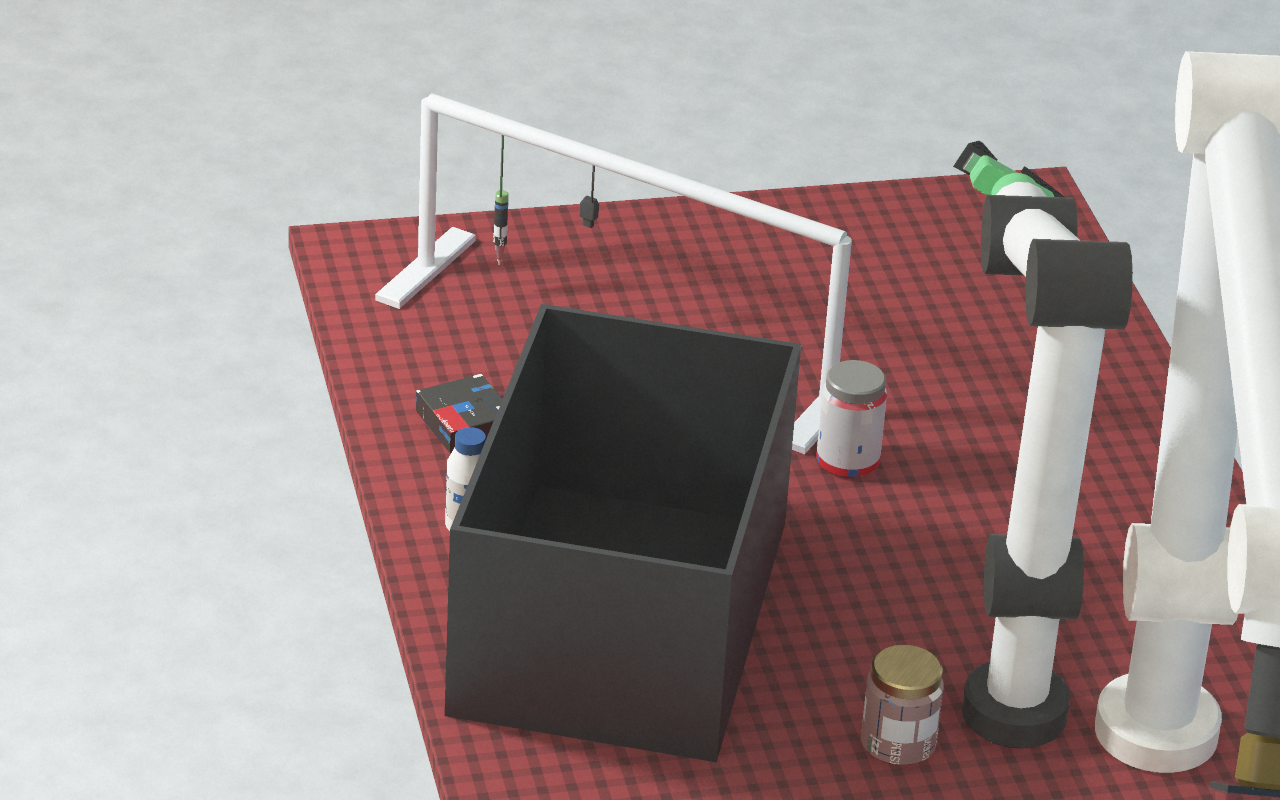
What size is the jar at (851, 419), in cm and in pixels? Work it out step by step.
Actual span ≈ 12.1 cm
Endpoints: (846, 477), (857, 360)
Span in the image = sqrt((857 - 846)^2 + (477 - 360)^2) = 118 px
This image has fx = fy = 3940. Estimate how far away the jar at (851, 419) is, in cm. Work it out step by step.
Distance = focal length * actual span / span in the image = 3940 * 12.1 / 118 = 404.0 cm
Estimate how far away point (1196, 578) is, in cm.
357.3
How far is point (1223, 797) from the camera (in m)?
3.197
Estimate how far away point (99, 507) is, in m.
5.383
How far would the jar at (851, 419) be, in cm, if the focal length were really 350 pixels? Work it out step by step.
Distance = focal length * actual span / span in the image = 350 * 12.1 / 118 = 35.9 cm
